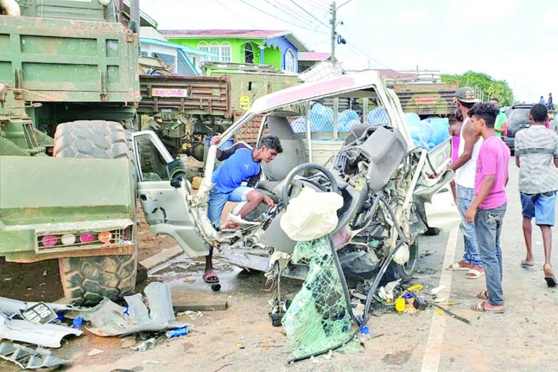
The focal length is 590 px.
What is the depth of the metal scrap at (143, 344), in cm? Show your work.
Opposite edges: (132, 349), (156, 338)
Actual span ≈ 18.7 cm
Span in pixels = √((156 − 132)² + (349 − 338)²) = 26 px
Distance from the camera = focal length × actual span / span in pixels = 590 × 18.7 / 26 = 424.3 cm
